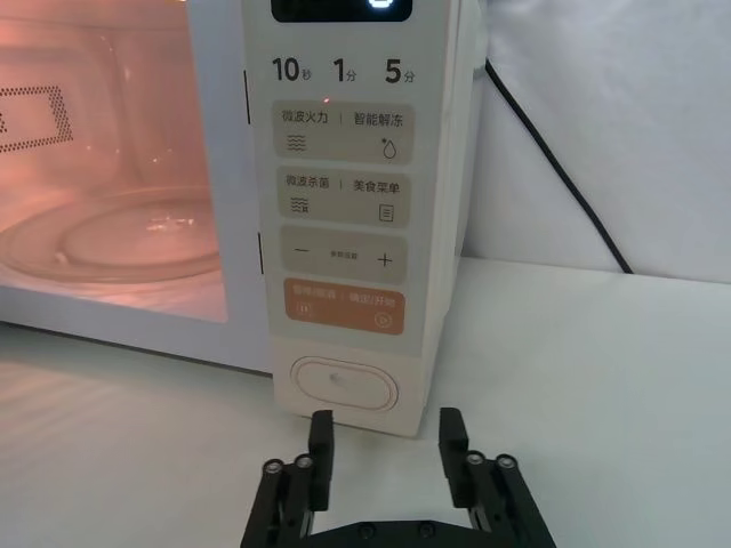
Camera-to-pill-shaped button at (344, 385) range? In millimeters, please.
Looking through the camera, the pill-shaped button at (344, 385) is about 233 millimeters away.
Is the surface at (18, 331) farther from the camera than the surface at (340, 220), or is it the other way around?
Of the surface at (18, 331) and the surface at (340, 220), the one with the larger depth is the surface at (18, 331).
Is the distance from the camera to the surface at (462, 360) smaller than the distance from the camera to the surface at (208, 235)? Reply YES or NO.
YES
Work out how far the surface at (506, 192) is from the camera's viewpoint. In millimeters, please.
From the lens, the surface at (506, 192) is about 462 millimeters away.
What depth would a depth sensor at the camera report for the surface at (556, 277)? In millimeters, please.
Seen from the camera, the surface at (556, 277) lies at a depth of 449 millimeters.
